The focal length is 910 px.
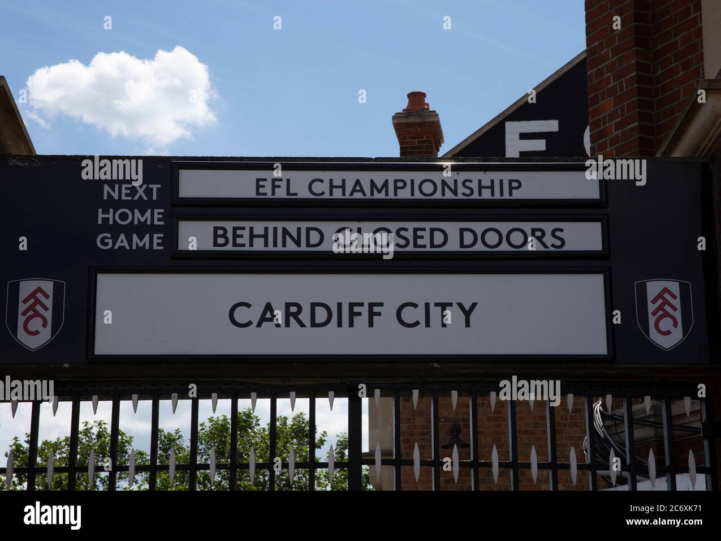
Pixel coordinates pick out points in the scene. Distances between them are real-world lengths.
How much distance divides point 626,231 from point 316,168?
7.01 feet

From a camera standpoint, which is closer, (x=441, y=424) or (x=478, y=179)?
(x=478, y=179)

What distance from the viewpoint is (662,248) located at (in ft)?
20.0

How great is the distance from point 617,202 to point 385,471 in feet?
34.2

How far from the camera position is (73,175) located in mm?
6103

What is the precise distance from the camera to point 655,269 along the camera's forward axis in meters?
6.08

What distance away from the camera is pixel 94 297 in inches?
232

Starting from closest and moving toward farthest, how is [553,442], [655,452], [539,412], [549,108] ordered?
[553,442] → [655,452] → [539,412] → [549,108]

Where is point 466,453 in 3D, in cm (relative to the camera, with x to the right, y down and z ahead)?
(158, 271, 1353)

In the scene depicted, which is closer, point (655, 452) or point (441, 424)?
point (655, 452)

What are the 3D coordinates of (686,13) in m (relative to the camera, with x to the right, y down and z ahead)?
(2.82, -2.22, 7.87)

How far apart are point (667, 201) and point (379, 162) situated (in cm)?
197

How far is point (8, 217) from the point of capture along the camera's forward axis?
599cm

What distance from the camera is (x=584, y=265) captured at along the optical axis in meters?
6.07

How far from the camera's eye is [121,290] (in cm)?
592

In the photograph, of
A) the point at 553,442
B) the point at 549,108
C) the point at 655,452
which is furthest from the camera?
the point at 549,108

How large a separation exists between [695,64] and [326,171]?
360cm

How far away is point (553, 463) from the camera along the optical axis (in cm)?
566

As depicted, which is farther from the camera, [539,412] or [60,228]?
[539,412]

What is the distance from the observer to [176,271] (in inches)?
235

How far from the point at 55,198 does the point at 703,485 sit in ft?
16.6
